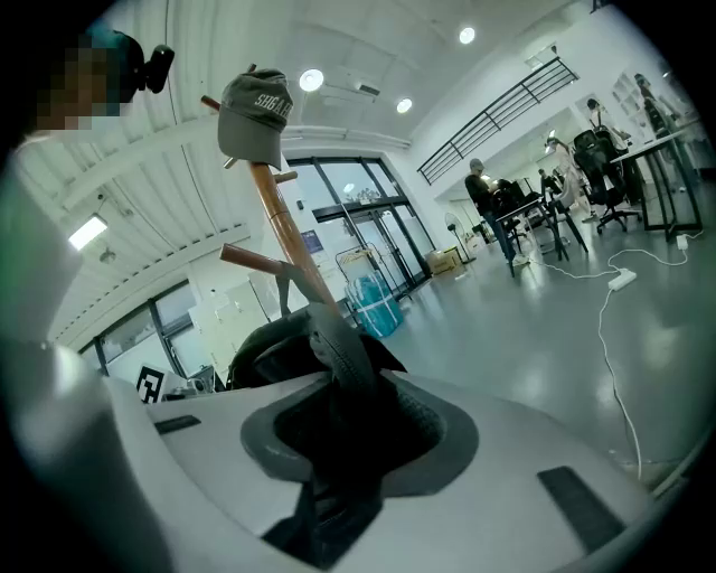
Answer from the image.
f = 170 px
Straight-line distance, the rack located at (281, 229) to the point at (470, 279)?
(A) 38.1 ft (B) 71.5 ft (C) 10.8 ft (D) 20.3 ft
(C)
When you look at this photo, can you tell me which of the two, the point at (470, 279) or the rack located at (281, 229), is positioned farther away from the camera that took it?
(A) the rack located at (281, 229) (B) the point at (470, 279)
(B)
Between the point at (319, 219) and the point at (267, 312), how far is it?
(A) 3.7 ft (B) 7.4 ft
(B)
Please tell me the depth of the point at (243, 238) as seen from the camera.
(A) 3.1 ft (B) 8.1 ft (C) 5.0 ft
(B)
